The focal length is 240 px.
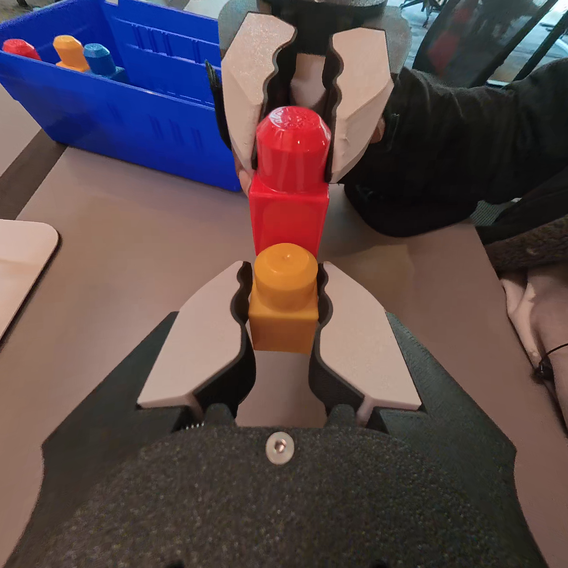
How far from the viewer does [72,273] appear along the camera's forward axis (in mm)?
238

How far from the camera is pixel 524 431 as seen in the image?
212 mm

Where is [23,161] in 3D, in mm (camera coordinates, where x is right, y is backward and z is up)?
(-330, -302, 155)

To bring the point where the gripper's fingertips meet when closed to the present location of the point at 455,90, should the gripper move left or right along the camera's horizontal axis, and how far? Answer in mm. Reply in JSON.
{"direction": "right", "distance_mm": 178}

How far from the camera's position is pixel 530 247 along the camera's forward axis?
244 mm

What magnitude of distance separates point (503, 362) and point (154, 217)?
409 millimetres

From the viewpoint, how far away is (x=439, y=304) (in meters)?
0.267

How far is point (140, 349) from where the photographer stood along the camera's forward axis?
0.075m

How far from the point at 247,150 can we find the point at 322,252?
20.2 centimetres

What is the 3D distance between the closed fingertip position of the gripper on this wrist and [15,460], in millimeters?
231

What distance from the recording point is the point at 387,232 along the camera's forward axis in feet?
0.992

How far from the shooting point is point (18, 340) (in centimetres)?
20.4

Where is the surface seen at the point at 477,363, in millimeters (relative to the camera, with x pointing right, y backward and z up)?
(193, -238, -79)

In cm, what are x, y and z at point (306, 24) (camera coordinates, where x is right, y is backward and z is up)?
(1.2, -12.7, 13.8)

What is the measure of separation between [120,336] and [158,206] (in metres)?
0.161

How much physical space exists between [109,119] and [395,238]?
361 mm

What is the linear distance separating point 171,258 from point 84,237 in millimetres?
98

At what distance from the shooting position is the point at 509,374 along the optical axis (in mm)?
236

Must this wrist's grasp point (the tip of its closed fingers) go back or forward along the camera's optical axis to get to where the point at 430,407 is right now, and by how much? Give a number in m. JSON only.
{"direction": "back", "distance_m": 0.083}

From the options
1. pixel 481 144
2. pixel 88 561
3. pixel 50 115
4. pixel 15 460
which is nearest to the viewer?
pixel 88 561

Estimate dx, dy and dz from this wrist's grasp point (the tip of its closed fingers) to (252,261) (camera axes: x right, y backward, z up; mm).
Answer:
(-34, -123, 16)

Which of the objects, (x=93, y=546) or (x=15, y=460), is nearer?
(x=93, y=546)

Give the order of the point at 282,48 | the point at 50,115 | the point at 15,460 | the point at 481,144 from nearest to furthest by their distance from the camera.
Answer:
1. the point at 282,48
2. the point at 15,460
3. the point at 481,144
4. the point at 50,115

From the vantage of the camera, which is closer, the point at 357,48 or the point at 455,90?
the point at 357,48

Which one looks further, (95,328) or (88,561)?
(95,328)

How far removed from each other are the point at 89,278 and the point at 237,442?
0.871 ft

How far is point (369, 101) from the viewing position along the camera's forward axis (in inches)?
3.72
